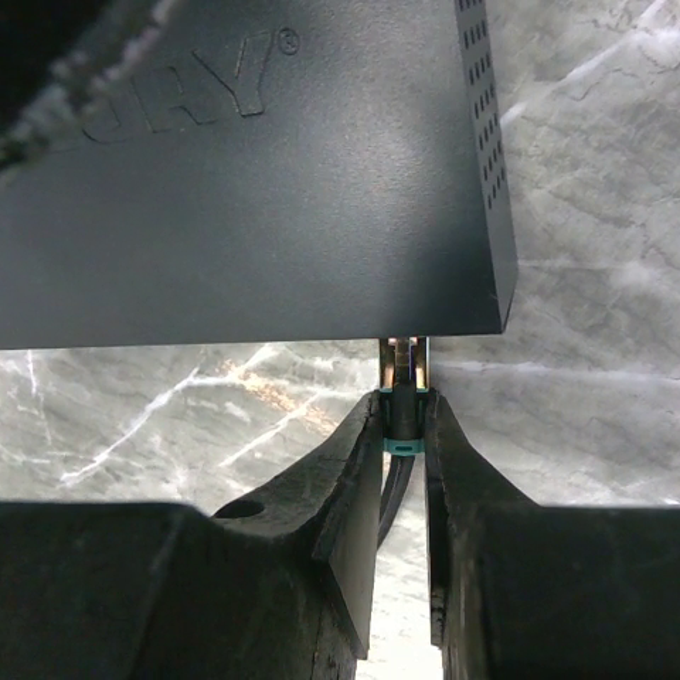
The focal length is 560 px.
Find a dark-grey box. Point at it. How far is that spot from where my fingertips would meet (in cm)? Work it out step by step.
Where the fingertips would meet: at (404, 406), depth ≈ 14.9 cm
Dark-grey box: at (292, 177), depth ≈ 9.8 cm
Ahead = object depth - fingertip depth = 9.8 - 14.9 = -5.1 cm
Right of the fingertips ≈ -1.8 cm
Down from the fingertips ≈ -4.7 cm
Straight-line distance = √(ahead² + right² + down²) = √((-5.1)² + (-1.8)² + (-4.7)²) = 7.2 cm
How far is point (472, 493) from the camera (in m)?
0.081
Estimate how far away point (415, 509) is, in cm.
17.8
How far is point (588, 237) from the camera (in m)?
0.113
